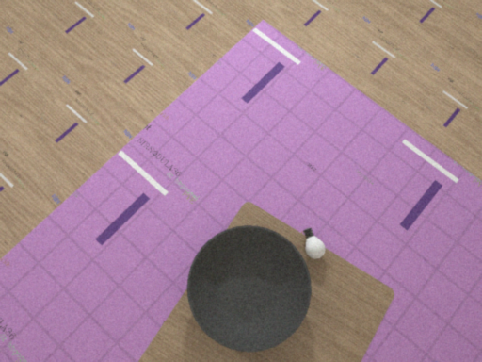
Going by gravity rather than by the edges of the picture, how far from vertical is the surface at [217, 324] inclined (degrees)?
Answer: around 46 degrees
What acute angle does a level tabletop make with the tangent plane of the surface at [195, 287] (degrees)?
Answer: around 56 degrees
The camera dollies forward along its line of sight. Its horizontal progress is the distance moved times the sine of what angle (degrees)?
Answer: around 21 degrees
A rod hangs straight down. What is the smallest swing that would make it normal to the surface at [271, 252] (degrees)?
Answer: around 41 degrees
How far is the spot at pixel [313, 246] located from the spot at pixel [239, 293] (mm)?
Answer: around 123 millimeters
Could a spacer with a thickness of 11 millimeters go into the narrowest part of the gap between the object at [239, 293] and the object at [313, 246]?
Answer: yes
